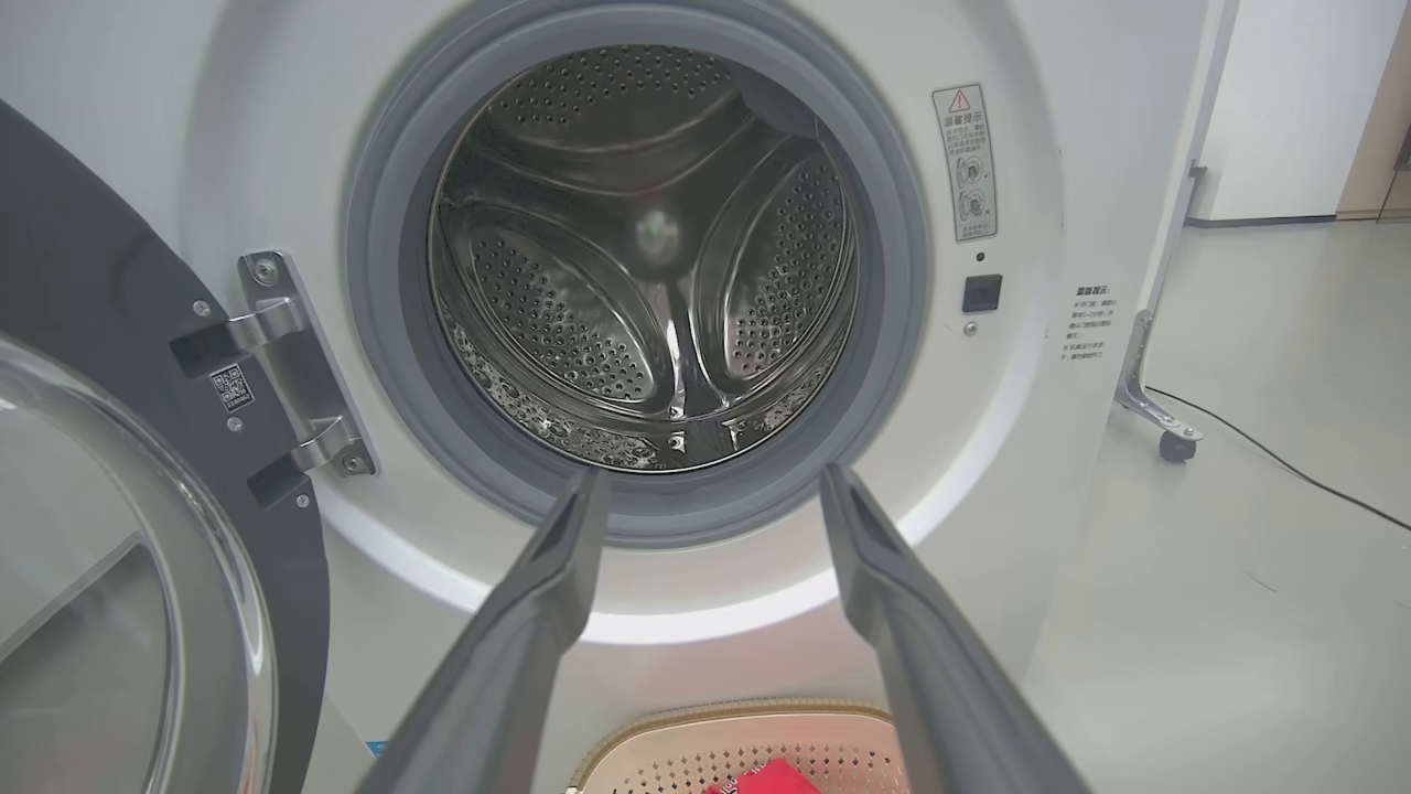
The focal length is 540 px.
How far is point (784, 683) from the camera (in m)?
0.45
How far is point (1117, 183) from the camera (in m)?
0.28
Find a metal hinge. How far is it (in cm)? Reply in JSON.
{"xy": [277, 332], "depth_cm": 28.5}
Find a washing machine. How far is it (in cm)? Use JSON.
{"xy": [379, 251], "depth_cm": 29.4}
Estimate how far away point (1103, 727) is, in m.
0.61
